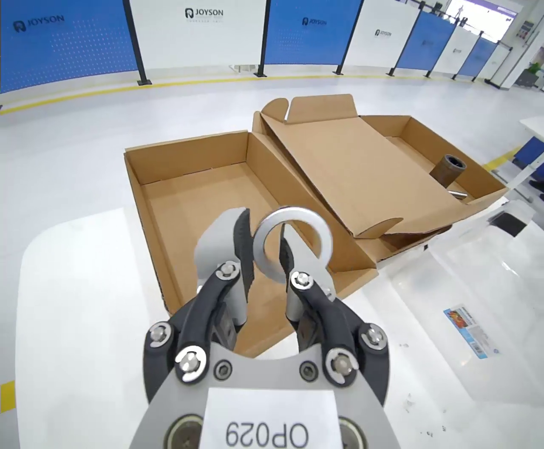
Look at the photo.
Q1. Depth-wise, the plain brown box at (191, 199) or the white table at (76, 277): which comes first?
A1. The white table

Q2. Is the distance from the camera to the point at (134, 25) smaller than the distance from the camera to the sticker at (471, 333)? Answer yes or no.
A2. No

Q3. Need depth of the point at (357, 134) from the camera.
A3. 44.7 cm

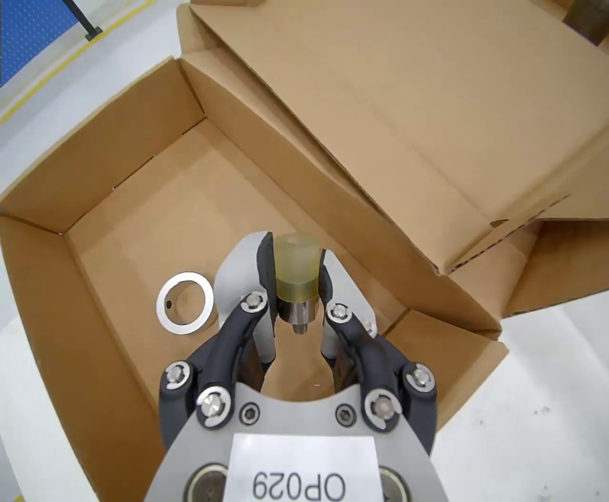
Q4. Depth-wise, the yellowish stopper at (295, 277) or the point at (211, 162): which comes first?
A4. The yellowish stopper at (295, 277)

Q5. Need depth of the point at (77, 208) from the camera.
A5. 21.9 cm

